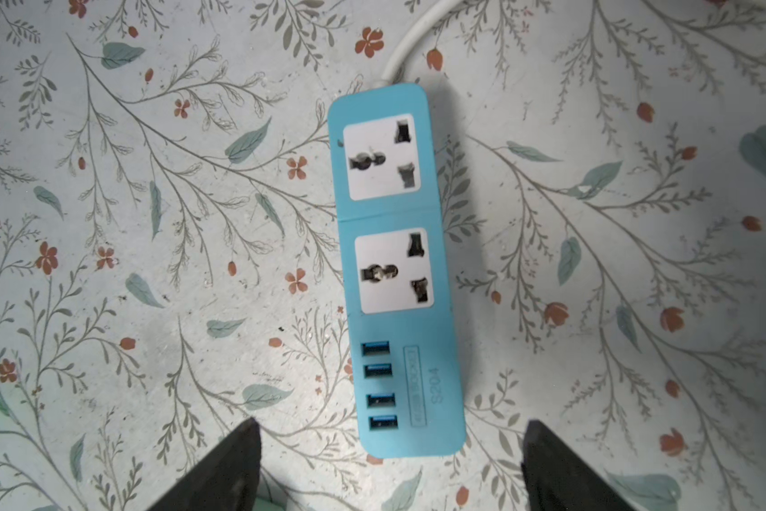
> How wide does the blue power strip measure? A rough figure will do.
about 2 inches
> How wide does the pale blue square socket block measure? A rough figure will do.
about 2 inches
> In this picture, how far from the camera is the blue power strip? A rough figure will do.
about 6 inches
